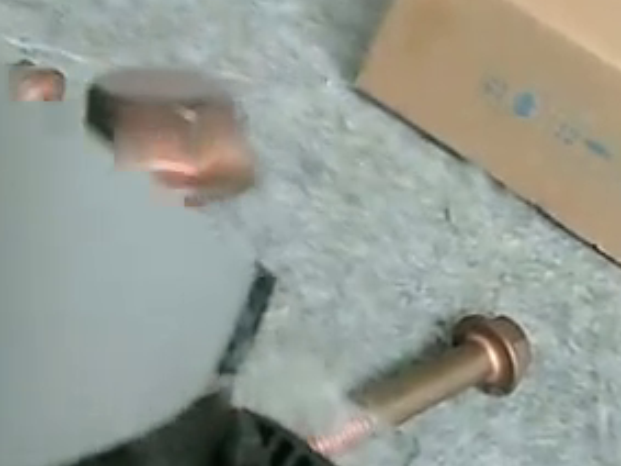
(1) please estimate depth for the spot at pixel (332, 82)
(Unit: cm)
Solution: About 30.3 cm
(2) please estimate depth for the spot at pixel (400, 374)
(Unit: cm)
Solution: About 23.3 cm
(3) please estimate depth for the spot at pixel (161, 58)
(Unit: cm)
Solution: About 28.8 cm
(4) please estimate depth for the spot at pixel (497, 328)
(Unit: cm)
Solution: About 23.4 cm
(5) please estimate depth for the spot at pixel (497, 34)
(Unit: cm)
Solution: About 26.0 cm
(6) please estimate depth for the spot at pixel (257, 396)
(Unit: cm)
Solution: About 22.1 cm
